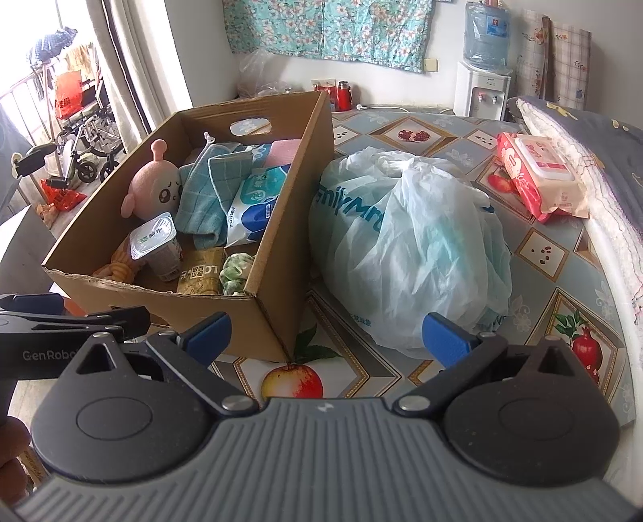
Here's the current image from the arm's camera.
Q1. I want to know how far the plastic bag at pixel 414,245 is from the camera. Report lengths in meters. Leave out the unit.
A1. 0.227

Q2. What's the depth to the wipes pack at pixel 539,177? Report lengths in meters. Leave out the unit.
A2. 0.345

